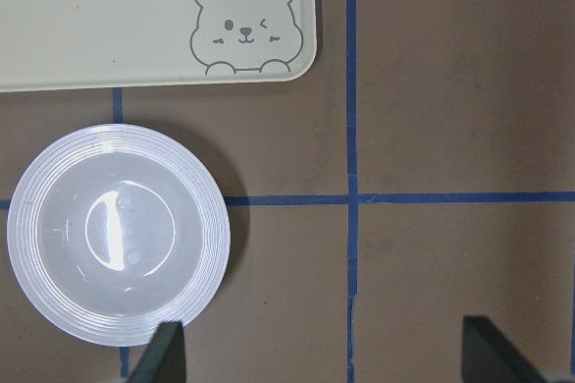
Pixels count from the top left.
[request] Splitting the image down the middle, would the right piece hold less or more of the round plate at (120, 228) than the left piece?
[reply] less
[request] If this photo were flipped left-to-right, on which side would the tray at (89, 7) appear, left or right?
[reply] right
